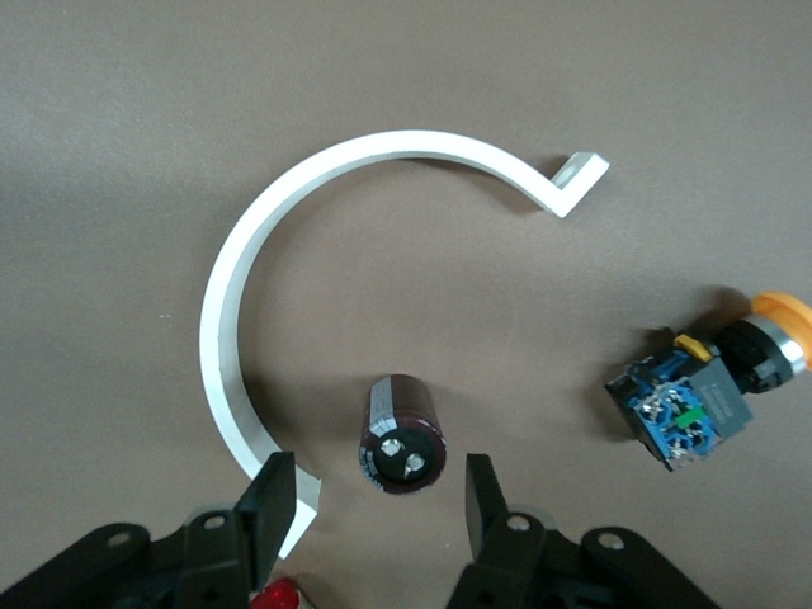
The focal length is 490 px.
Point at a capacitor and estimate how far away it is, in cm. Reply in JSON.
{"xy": [404, 434], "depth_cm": 16.3}
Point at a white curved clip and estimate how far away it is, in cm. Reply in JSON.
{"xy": [225, 283], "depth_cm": 17.3}
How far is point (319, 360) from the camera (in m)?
0.204
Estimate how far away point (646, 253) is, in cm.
20.5
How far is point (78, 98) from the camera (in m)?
0.183
